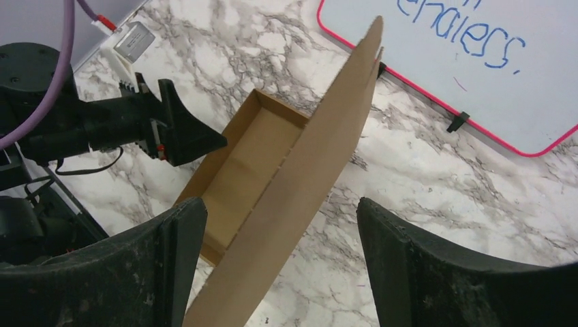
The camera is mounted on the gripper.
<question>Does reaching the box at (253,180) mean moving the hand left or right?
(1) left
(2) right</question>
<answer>(1) left</answer>
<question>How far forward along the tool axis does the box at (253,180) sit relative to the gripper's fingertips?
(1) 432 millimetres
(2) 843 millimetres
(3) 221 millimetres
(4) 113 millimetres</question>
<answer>(3) 221 millimetres</answer>
